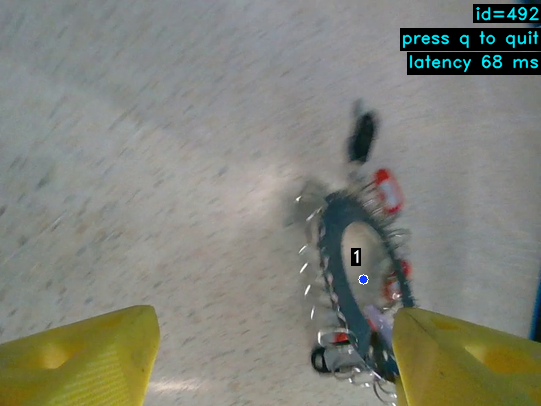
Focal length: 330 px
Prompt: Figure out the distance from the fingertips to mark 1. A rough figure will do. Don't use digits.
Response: two hundred twenty-four millimetres

